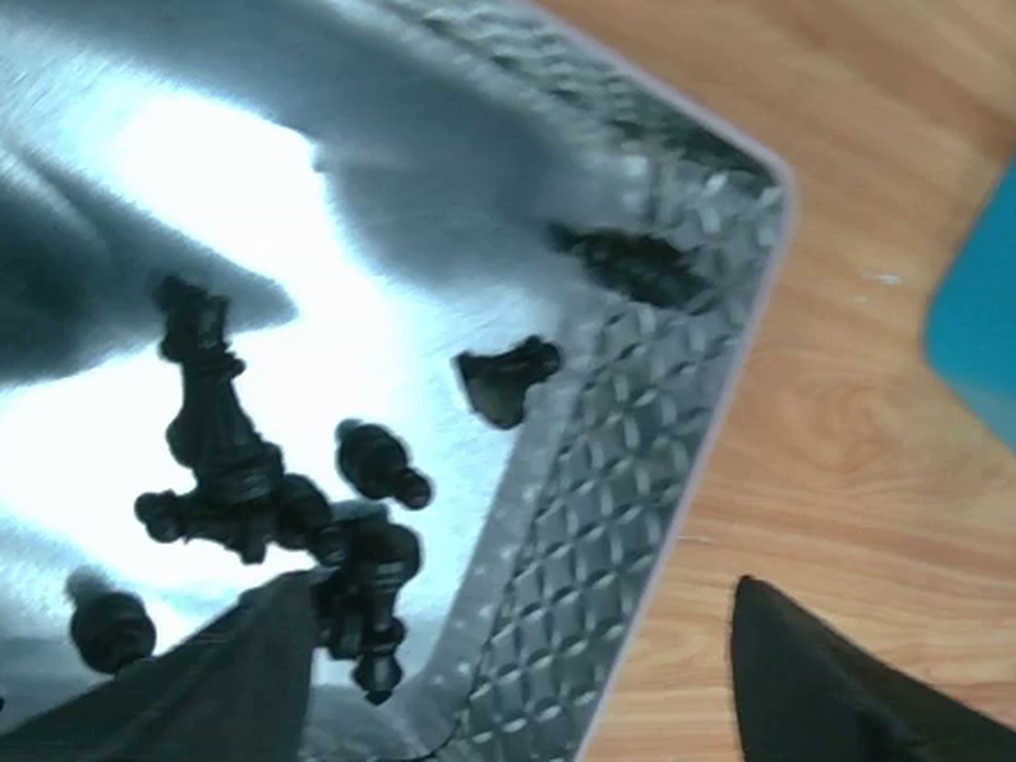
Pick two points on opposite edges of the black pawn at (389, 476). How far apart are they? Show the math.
Actual size ≈ 2.5 cm
Opposite edges: (340, 428), (420, 507)
Size in the image = √((420 − 340)² + (507 − 428)²) = 112 px
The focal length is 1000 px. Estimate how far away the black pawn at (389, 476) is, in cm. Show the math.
Depth = focal length × actual size ÷ size in the image = 1000 × 2.5 ÷ 112 = 22.3 cm
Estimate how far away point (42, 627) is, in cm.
20.0
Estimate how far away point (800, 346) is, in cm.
30.1
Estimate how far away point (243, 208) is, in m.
0.193
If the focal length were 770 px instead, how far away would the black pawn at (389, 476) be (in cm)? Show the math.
Depth = focal length × actual size ÷ size in the image = 770 × 2.5 ÷ 112 = 17.2 cm
